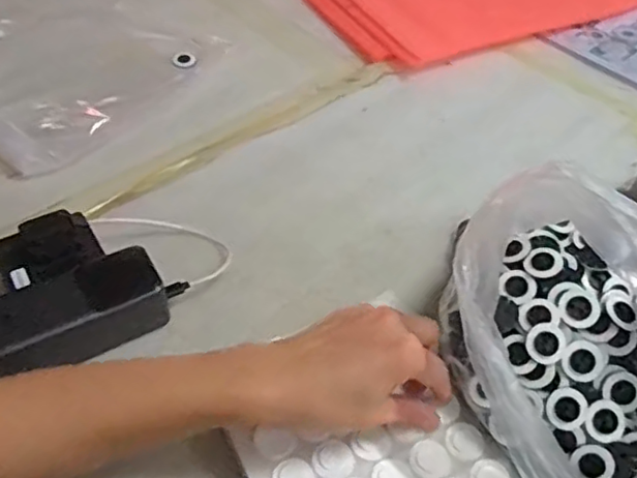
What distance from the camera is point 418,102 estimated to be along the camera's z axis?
2.470 feet

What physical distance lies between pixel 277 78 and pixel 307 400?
18.72 inches

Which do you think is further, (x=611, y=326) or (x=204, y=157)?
(x=204, y=157)

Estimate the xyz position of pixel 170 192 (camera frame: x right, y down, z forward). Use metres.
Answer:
(-0.144, -0.045, 0.620)

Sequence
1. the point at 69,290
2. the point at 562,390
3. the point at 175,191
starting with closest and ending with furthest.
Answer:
the point at 562,390 → the point at 69,290 → the point at 175,191

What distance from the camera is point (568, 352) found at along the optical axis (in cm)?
41.7

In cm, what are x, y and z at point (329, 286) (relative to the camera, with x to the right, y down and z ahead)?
(1.0, 4.2, 56.6)

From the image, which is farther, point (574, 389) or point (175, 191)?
point (175, 191)

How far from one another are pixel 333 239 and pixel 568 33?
0.496 meters

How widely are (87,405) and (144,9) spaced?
2.118 feet

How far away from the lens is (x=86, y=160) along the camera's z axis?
0.641 metres

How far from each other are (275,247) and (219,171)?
113 mm

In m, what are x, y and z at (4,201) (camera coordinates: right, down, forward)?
(-0.298, -0.036, 0.612)

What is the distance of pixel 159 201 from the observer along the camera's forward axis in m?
0.609

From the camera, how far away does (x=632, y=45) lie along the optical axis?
2.774 ft

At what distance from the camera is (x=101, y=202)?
1.990 feet

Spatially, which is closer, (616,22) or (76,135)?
(76,135)

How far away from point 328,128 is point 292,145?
0.169ft

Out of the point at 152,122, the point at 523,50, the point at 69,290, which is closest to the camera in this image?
the point at 69,290

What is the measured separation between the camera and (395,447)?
0.424m

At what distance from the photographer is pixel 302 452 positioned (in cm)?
41.9

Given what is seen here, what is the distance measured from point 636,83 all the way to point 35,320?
74.3cm

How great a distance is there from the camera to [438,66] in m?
0.780
